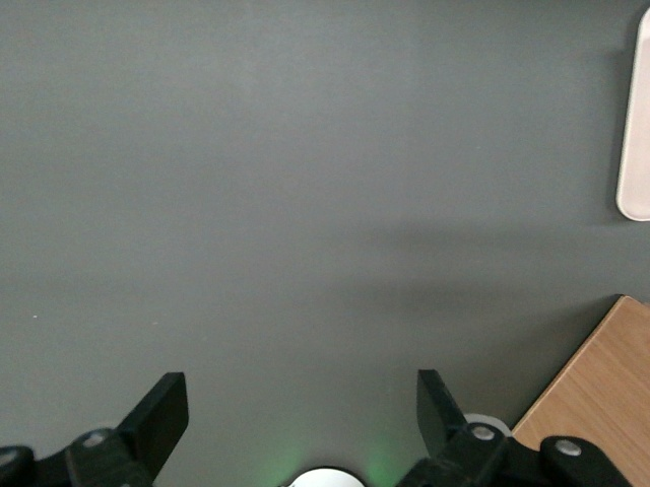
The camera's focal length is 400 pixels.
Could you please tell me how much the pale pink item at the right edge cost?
Sorry, the photo can't tell me.
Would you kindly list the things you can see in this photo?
I can see a grey surface, two black gripper fingers, part of a wooden object, part of a pale pink item with rounded corners, and a white rounded shape at the bottom edge.
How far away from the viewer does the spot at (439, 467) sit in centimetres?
about 8.4 centimeters
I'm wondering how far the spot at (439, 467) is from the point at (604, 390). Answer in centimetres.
about 55.9 centimeters
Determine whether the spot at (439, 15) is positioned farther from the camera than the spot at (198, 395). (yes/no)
no
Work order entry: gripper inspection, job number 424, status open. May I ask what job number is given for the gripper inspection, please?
It's job number 424.
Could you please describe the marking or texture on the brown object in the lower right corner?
It has a fine, streaky wood-grain pattern.
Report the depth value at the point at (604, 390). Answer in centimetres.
about 50.9 centimeters
